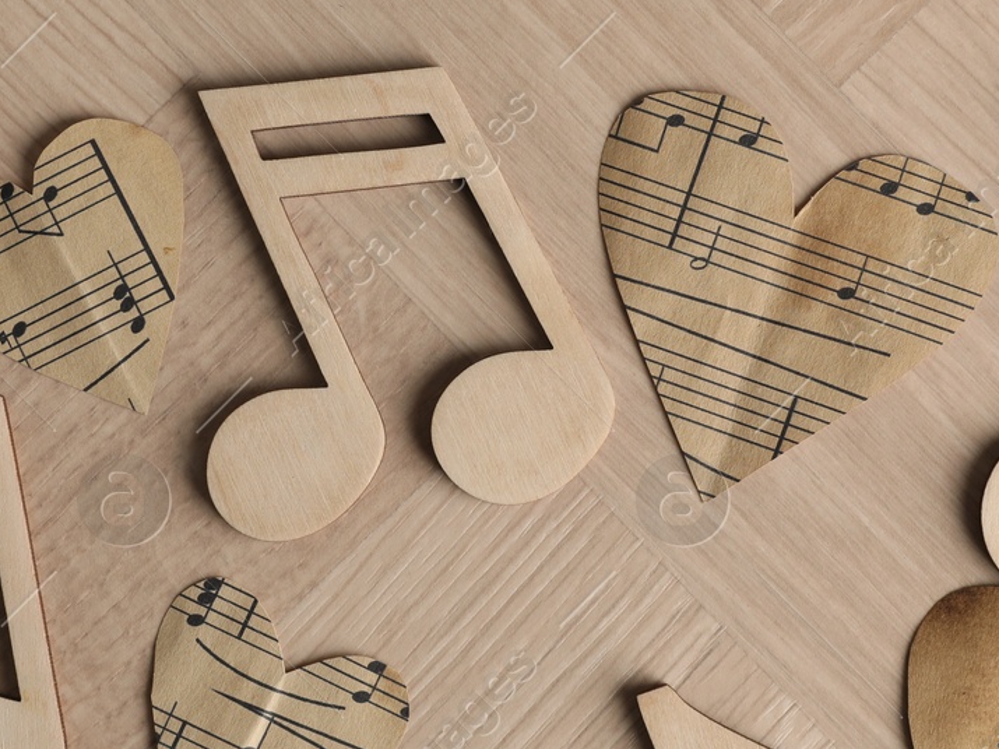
the beige paper heart at (773, 277) width estimate ... 2.0 inches
depth to the beige paper heart at (773, 277) ... 9.3 inches
